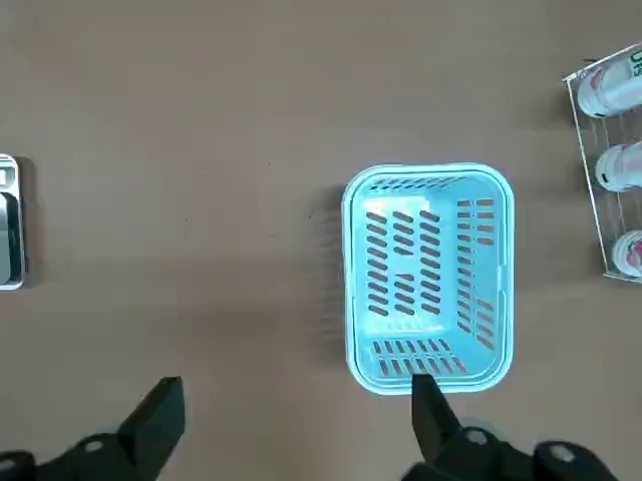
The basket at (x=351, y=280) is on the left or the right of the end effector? right
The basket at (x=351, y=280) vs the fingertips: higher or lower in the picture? higher
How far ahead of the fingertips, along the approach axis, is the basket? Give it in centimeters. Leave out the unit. 30.5
